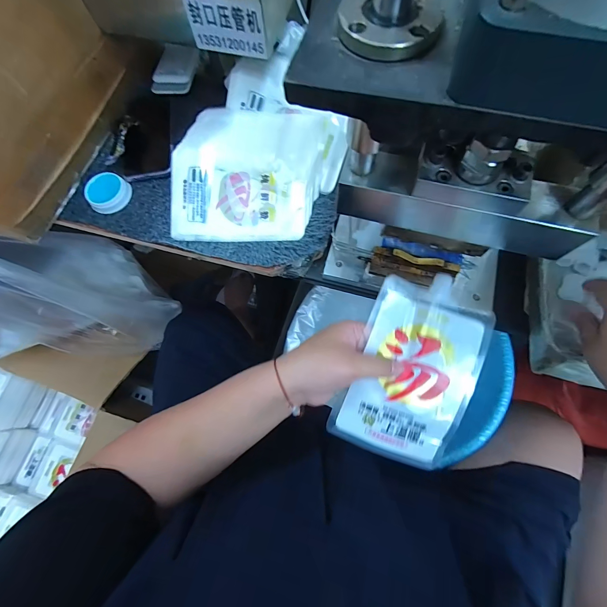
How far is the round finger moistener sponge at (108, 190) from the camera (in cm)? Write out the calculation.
Endpoints: (83, 193), (132, 193)
True size ≈ 7.4 cm
Size in pixels = 132 − 83 = 49 px
Focal length ≈ 310 px
Depth = focal length × true size / size in pixels = 310 × 7.4 / 49 = 46.8 cm
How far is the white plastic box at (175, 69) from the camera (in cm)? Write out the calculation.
Endpoints: (175, 44), (175, 94)
True size ≈ 8.6 cm
Size in pixels = 94 − 44 = 50 px
Depth = focal length × true size / size in pixels = 310 × 8.6 / 50 = 53.3 cm
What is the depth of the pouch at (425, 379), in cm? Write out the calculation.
Endpoints: (448, 276), (381, 454)
True size ≈ 20.3 cm
Size in pixels = √((448 − 381)² + (454 − 276)²) = 190 px
Depth = focal length × true size / size in pixels = 310 × 20.3 / 190 = 33.1 cm
